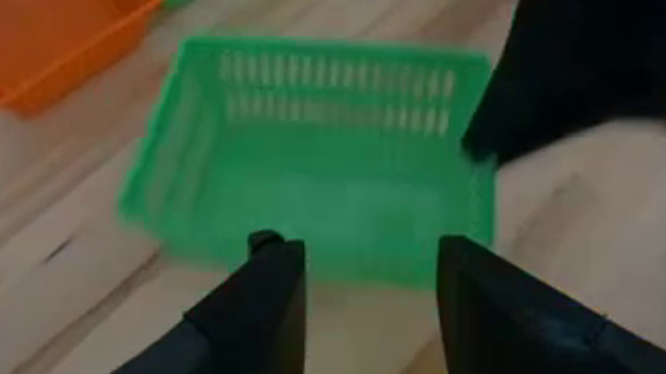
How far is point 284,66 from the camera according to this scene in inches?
14.82

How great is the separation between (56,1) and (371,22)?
201mm

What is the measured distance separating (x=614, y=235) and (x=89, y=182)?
32.5 centimetres

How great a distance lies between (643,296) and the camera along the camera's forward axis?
1.425 feet

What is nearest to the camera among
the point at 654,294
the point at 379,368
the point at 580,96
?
the point at 580,96

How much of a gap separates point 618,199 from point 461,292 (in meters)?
0.39

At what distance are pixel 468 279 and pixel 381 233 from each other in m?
0.32

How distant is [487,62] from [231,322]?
0.30m

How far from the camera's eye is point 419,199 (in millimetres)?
414

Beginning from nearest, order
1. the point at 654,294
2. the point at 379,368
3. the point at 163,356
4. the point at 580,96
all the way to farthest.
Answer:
the point at 163,356
the point at 580,96
the point at 379,368
the point at 654,294

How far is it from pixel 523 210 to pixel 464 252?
1.152 ft

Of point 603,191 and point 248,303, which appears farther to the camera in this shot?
point 603,191

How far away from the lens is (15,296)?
36.8 centimetres

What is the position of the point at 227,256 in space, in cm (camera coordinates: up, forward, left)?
(-3.8, 38.0, 5.9)

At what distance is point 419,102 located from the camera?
1.262ft

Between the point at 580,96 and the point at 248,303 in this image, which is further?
the point at 580,96

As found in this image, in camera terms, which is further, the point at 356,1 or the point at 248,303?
the point at 356,1

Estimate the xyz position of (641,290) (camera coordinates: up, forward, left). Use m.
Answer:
(-0.065, 0.435, -0.193)

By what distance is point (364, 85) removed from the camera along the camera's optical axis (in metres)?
0.38

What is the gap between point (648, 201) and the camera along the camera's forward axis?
1.487 feet

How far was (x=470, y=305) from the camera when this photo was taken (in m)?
0.09

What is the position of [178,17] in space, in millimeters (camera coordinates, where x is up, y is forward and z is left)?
(107, 427, 98)

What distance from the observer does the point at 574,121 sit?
268 mm
